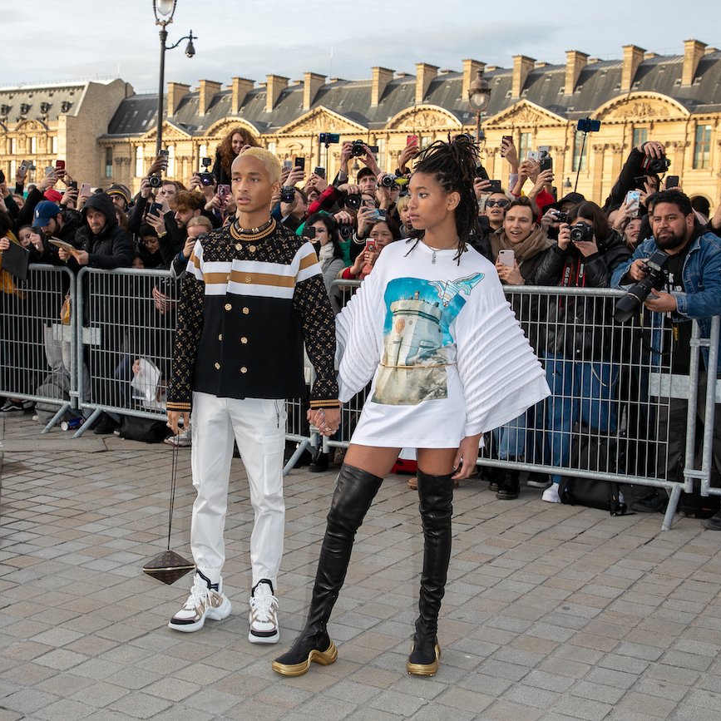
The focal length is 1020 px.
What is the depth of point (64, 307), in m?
9.625
